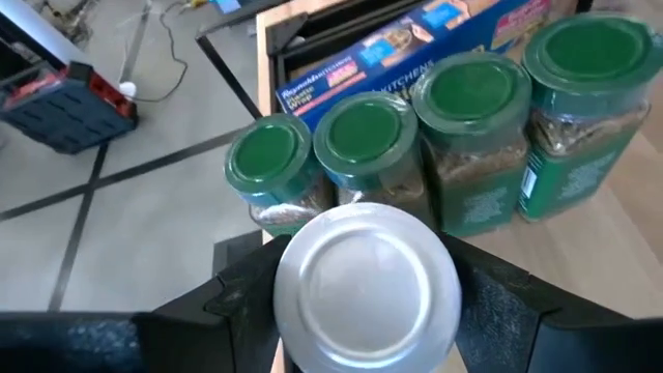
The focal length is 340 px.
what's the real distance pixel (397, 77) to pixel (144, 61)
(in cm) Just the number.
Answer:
267.9
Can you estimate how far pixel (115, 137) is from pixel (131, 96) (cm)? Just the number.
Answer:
29.7
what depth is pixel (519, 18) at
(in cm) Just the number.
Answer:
30.6
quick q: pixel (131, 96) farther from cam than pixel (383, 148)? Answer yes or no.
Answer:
yes
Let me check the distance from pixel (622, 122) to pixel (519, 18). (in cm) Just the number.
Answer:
22.2
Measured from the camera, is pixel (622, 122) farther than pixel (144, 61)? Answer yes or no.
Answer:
no
